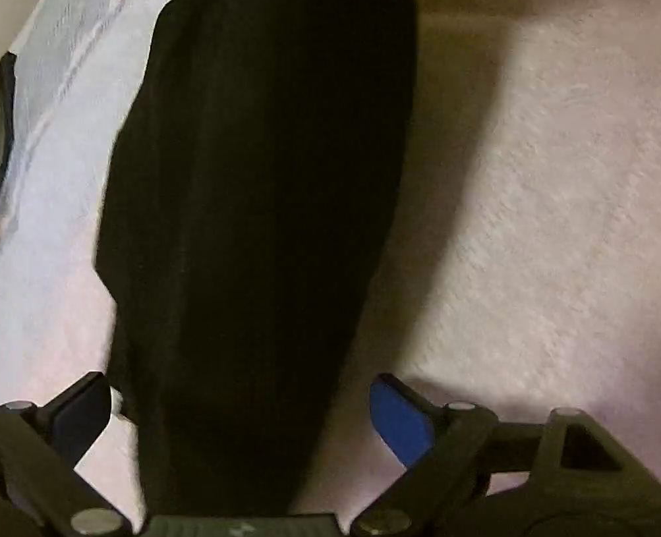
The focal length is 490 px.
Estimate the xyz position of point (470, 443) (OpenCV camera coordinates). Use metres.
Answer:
(0.027, 0.033, 0.087)

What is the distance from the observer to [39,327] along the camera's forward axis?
11.98 inches

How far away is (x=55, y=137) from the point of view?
1.333 ft

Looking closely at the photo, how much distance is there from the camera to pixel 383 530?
6.2cm

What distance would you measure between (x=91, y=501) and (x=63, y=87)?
0.497 meters

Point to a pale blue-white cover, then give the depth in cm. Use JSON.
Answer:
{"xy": [70, 62], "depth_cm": 44.5}

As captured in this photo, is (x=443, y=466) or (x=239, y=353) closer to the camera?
(x=443, y=466)

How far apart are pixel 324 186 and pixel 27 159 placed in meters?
0.466

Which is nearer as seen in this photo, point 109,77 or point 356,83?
point 356,83

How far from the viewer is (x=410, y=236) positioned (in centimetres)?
17.0

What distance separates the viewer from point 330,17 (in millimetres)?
134

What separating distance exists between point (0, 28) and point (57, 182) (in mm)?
1576

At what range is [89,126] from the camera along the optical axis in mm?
358

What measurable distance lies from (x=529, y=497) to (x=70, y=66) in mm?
543

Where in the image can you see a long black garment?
(261,188)

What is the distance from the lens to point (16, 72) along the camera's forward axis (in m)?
0.635

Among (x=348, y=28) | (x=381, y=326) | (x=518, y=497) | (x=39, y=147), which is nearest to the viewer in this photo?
(x=518, y=497)

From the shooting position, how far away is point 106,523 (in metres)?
0.056

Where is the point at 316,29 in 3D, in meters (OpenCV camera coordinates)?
(-0.002, -0.070, 0.134)
